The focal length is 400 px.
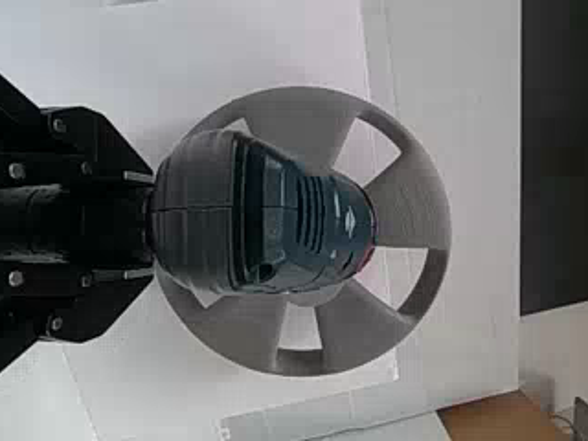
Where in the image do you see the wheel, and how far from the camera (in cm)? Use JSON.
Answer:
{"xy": [419, 201], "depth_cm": 35.1}

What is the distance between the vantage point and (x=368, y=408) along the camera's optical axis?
3.997 ft

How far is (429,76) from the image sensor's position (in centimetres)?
100.6

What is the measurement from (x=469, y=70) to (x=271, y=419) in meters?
1.139

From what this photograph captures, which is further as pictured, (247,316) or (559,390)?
(559,390)

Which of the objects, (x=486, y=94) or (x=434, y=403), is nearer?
(x=486, y=94)

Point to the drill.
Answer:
(199,212)

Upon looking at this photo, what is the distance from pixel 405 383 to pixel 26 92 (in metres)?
1.194

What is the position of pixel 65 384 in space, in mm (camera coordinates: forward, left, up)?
(481, 273, -197)

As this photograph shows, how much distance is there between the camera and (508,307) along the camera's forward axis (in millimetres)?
1192

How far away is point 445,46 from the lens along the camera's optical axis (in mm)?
995

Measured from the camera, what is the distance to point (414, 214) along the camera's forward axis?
355 millimetres

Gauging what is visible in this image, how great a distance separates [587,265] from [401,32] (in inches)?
38.24

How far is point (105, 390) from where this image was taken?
486 millimetres

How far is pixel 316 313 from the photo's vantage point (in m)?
0.393

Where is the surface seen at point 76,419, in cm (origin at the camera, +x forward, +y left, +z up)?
(49.3, 26.6, -24.5)

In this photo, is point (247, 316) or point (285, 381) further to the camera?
point (285, 381)

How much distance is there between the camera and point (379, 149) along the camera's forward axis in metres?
1.026

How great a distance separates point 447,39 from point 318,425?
116.2cm
